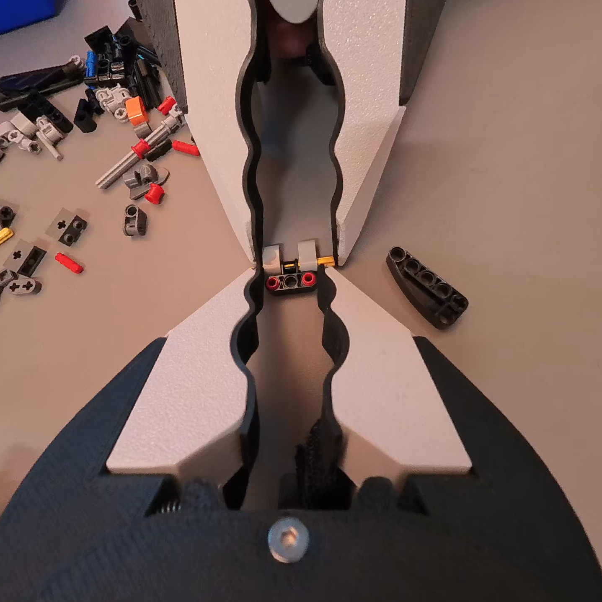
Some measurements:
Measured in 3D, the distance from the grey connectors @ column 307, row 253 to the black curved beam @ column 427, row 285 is 0.053 m.
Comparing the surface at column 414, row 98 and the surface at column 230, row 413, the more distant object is the surface at column 414, row 98.
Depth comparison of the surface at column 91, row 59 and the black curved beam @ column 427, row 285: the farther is the surface at column 91, row 59.
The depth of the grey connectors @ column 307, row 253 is 0.152 m.
